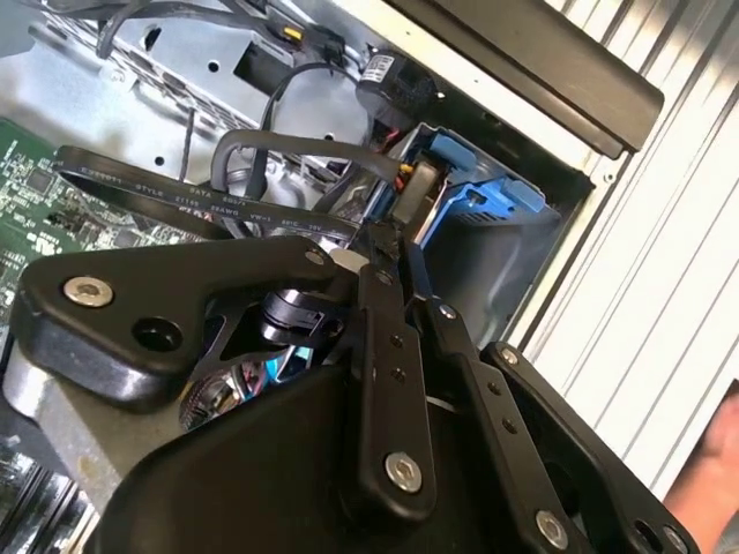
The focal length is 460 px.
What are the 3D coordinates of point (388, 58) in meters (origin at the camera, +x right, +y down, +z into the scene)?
(0.008, -0.087, 0.181)

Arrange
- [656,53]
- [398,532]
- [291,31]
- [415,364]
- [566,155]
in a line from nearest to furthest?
[398,532]
[415,364]
[566,155]
[291,31]
[656,53]

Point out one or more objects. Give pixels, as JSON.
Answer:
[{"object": "black wire connector", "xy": [382, 239]}]

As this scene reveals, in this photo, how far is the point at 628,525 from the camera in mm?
76

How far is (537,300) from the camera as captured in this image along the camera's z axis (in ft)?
0.56

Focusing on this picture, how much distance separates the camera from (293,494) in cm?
6.1

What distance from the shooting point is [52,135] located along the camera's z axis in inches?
11.02

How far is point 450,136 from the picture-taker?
17.3cm

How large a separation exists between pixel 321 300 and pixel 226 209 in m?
0.05

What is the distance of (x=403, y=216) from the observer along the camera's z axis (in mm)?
171

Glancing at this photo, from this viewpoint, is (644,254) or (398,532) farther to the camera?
(644,254)

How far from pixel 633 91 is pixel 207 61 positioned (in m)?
0.18

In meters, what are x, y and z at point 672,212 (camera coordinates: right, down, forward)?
(0.244, -0.051, 0.363)

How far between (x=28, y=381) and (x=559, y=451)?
98 mm

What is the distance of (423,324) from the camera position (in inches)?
4.82

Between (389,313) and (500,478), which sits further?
(389,313)

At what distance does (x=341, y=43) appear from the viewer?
0.19m

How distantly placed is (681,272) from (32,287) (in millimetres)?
430
